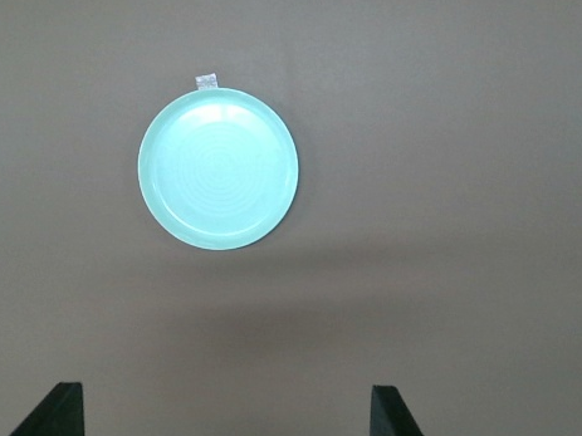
* **the spot at x=492, y=179–the small white tag seen at x=208, y=78 distance:** 34.4 cm
* **the small white tag seen at x=208, y=78 camera range:** 55.4 cm
* **direct distance the spot at x=557, y=253–the spot at x=165, y=216:** 45.6 cm
